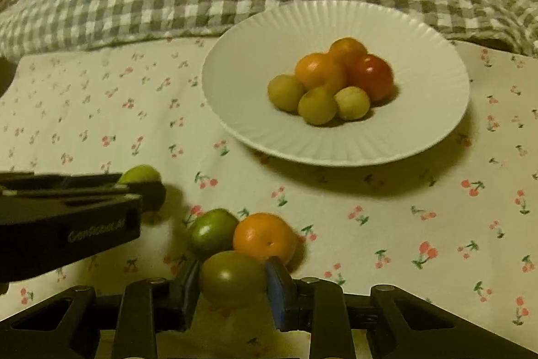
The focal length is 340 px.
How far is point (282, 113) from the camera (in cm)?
25.4
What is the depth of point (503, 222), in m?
0.177
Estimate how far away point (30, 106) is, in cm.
37.7
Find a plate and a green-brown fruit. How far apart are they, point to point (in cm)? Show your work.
Plate: at (334, 22), depth ≈ 29.6 cm
Green-brown fruit: at (232, 274), depth ≈ 12.6 cm
Difference in the image plane ≈ 21.3 cm
Depth difference = 29.6 − 12.6 = 17.0 cm
Distance = √(difference in the image plane² + depth difference²) = √(21.3² + 17.0²) = 27.3 cm
